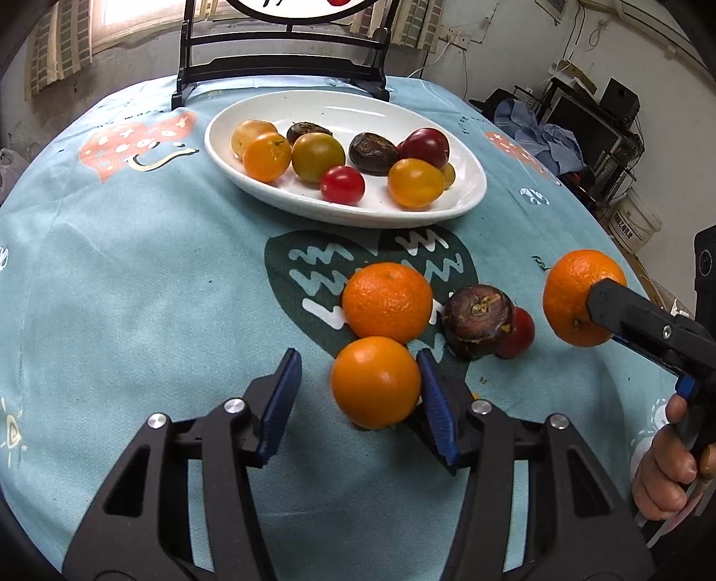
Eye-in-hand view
In comparison with the white plate at (347, 114), is the dark wrinkled fruit at (478, 315) positioned left or right in the photo? Return JSON.

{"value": "right"}

Is the orange at (374, 374) skinnier than 5 centimeters? Return JSON.

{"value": true}

The dark wrinkled fruit at (478, 315) needs to end up where the orange at (374, 374) is; how far left/right, up/down and forward/back should it go by the camera's axes? Report lengths in centimeters. Use signs: + is right and up and forward. Return JSON.

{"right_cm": -5.7, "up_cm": -1.6, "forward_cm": -3.6}

Which is it for the white plate at (347, 114) to reach the orange at (374, 374): farther from the camera, or closer to it? Return JSON.

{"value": "closer"}

The white plate at (347, 114) is the goal: which vertical direction on screen gets the dark wrinkled fruit at (478, 315) there? Return JSON.

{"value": "up"}

